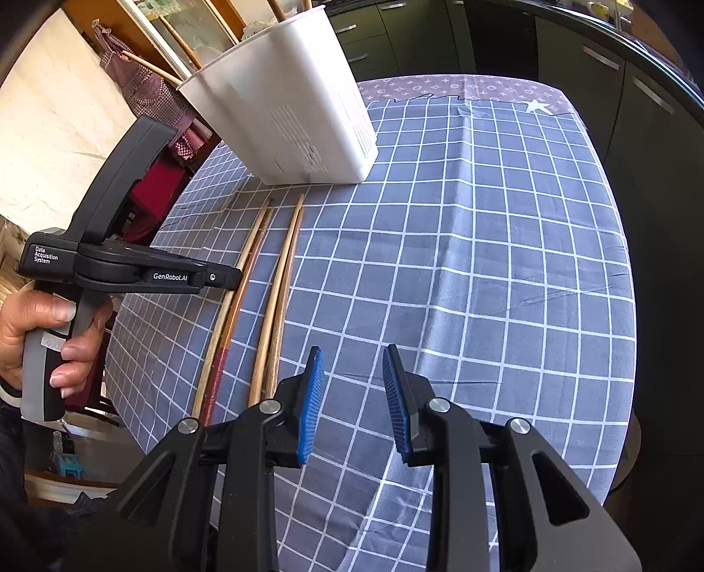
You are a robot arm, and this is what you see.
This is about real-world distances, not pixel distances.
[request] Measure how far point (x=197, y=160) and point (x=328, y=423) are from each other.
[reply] 1571 mm
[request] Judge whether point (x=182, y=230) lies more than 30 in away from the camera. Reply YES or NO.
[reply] NO
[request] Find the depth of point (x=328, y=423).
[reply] 156 mm
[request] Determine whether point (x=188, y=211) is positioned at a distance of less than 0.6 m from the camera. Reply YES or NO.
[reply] YES
